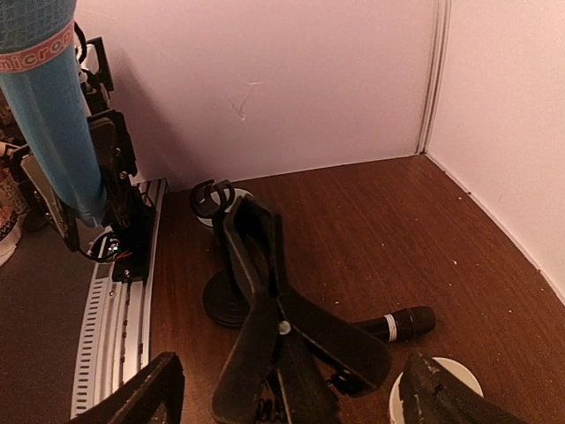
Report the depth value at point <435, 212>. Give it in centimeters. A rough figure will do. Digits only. 59
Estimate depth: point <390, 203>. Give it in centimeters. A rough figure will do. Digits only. 62
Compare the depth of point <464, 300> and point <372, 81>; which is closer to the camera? point <464, 300>
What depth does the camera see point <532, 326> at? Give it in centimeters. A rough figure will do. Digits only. 36
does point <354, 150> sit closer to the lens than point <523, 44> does no
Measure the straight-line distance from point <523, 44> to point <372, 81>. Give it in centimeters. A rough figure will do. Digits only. 38
